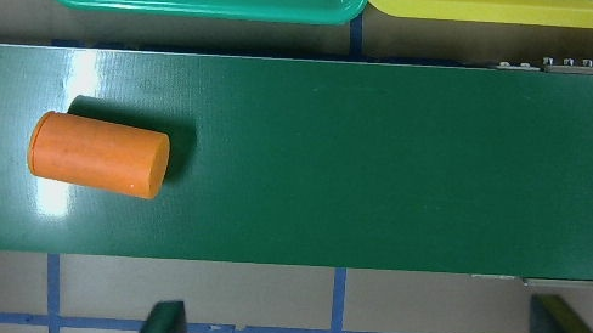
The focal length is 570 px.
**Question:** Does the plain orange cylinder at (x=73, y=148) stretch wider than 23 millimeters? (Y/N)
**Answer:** Y.

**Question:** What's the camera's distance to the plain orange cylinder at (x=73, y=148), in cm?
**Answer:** About 37.7 centimeters.

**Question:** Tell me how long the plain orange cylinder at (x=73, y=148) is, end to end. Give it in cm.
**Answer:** About 9.1 centimeters.

